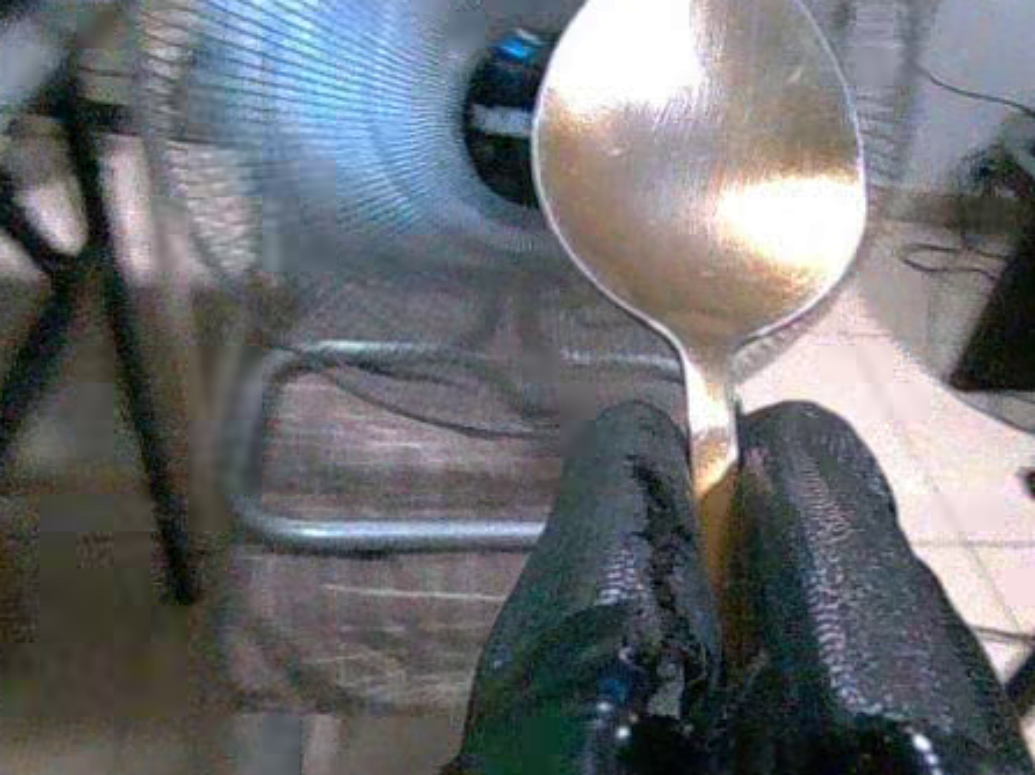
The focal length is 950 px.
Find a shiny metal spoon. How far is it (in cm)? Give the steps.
Position in the image: (701, 142)
Endpoints: (612, 298), (861, 184)
Size in the image = sqrt((861 - 612)^2 + (298 - 184)^2) = 274 px
Actual size ≈ 3.7 cm
Distance from the camera = focal length * actual size / size in the image = 950 * 3.7 / 274 = 12.8 cm
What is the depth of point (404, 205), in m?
0.502
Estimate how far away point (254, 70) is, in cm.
47.7
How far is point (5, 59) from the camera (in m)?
0.471
